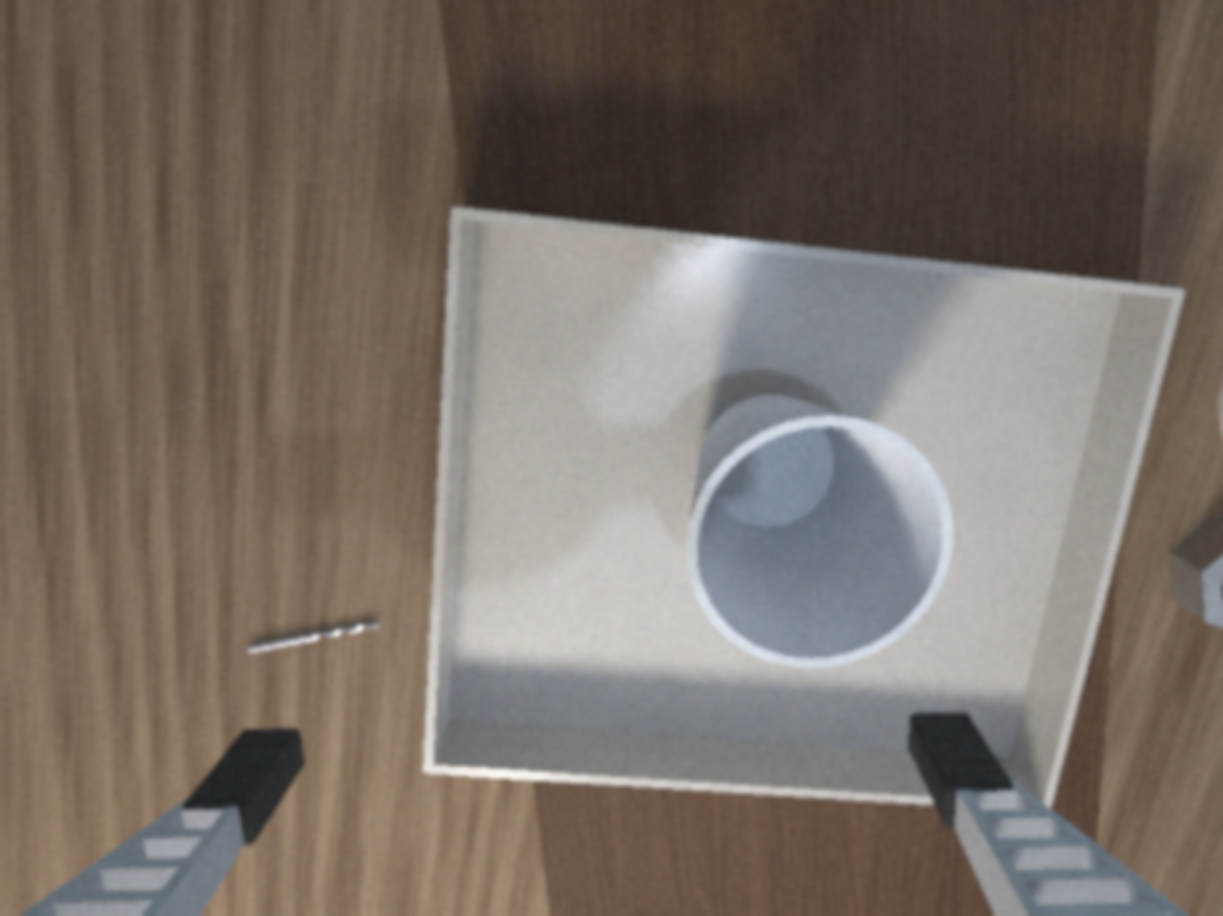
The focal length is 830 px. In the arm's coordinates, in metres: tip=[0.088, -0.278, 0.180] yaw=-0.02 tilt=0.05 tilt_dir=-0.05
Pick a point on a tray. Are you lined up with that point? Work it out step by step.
Tray: pixel (608, 475)
Spot straight below the gripper: (611, 435)
Error right in the image ~ -0.002 m
Error up in the image ~ -0.016 m
Image right, in the arm's axes = (cos(yaw), sin(yaw)) = (cos(-0.02), sin(-0.02)) = (1.000, -0.020)
Image up, in the arm's axes = (-sin(yaw), cos(yaw)) = (0.020, 1.000)
Move = error right * image right + error up * image up = -0.002 * (1.000, -0.020) + (-0.016) * (0.020, 1.000) = (-0.002, -0.016) m
Goal = tip + move = (0.088, -0.278) + (-0.002, -0.016) = (0.086, -0.294) m
Length of the move = sqrt((-0.002)**2 + (-0.016)**2) = 0.016 m
Lined up (within 0.02 m)? 0.016 < 0.02, so yes
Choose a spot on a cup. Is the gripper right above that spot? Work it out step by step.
Cup: pixel (814, 532)
Spot straight below the gripper: (611, 435)
Error right in the image ~ 0.075 m
Error up in the image ~ -0.036 m
Image right, in the arm's axes = (cos(yaw), sin(yaw)) = (cos(-0.02), sin(-0.02)) = (1.000, -0.020)
Image up, in the arm's axes = (-sin(yaw), cos(yaw)) = (0.020, 1.000)
Move = error right * image right + error up * image up = 0.075 * (1.000, -0.020) + (-0.036) * (0.020, 1.000) = (0.074, -0.037) m
Goal = tip + move = (0.088, -0.278) + (0.074, -0.037) = (0.162, -0.315) m
Length of the move = sqrt(0.074**2 + (-0.037)**2) = 0.083 m
Lined up (within 0.02 m)? 0.083 >= 0.02, so no
